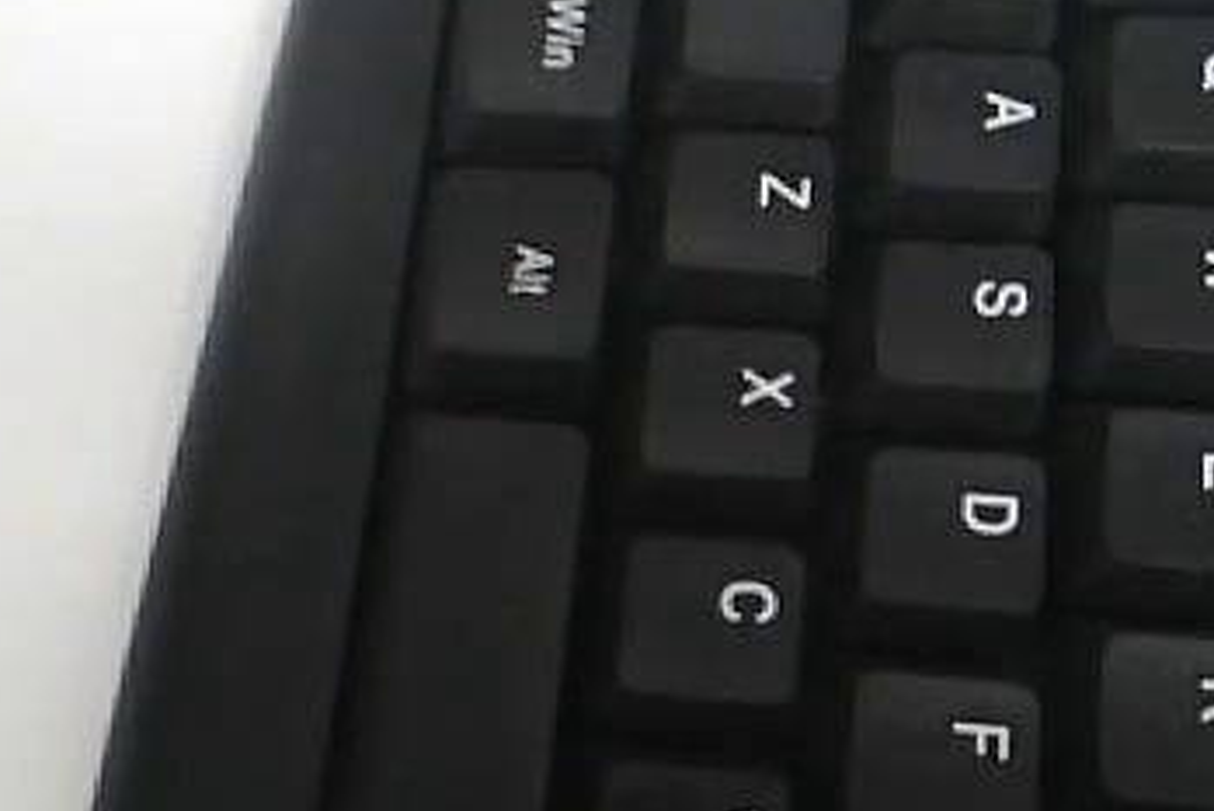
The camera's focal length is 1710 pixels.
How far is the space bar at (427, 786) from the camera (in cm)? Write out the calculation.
Physical size ≈ 1.7 cm
Opposite edges: (339, 771), (545, 808)
Apparent size = sqrt((545 - 339)^2 + (808 - 771)^2) = 209 px
Depth = focal length * physical size / apparent size = 1710 * 1.7 / 209 = 13.9 cm
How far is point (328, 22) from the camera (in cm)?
16.4
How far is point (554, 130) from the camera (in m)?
0.154
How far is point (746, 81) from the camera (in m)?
0.153
